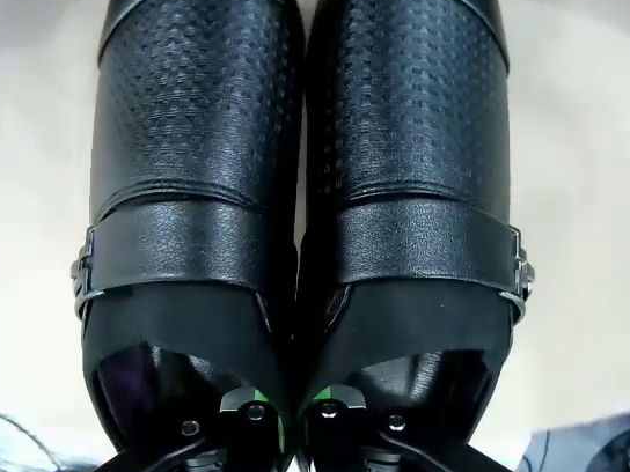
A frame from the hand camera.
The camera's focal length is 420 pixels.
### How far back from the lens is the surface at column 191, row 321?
10.0 cm

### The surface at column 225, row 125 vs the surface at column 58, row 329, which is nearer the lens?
the surface at column 225, row 125

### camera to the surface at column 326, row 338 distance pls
10.8 cm

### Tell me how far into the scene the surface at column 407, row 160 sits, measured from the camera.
11.6 cm

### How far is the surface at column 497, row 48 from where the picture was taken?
13.3 cm

